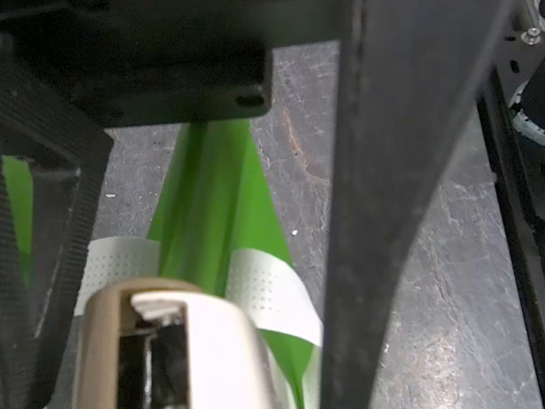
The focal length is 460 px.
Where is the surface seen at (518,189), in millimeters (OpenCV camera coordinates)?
(188, -8, 425)

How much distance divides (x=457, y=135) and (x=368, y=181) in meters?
0.012

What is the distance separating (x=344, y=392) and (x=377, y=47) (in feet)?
0.159

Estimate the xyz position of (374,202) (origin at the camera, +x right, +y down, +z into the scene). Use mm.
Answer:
(14, 0, 71)

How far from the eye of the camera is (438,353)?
34.7 centimetres

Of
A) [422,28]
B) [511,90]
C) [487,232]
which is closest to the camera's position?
[422,28]

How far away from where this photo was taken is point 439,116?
69 mm

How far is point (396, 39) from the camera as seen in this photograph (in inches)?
2.68

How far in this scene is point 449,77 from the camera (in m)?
0.068

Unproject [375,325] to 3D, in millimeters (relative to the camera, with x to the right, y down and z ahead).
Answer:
(15, 18, 74)

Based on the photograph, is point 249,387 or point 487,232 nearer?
point 249,387

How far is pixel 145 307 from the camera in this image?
75 mm

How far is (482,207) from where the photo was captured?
41.5 cm

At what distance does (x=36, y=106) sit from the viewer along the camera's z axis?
101 millimetres

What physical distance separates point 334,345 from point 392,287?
0.040ft

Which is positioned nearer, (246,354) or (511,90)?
(246,354)

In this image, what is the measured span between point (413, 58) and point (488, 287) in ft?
1.133

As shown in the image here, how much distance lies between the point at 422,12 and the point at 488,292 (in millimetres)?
346

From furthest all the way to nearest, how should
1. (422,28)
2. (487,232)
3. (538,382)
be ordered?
1. (487,232)
2. (538,382)
3. (422,28)

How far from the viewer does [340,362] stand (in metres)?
0.075

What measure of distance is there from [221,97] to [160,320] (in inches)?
2.50

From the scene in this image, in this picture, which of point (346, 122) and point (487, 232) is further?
point (487, 232)

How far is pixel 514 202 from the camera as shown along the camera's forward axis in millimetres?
418
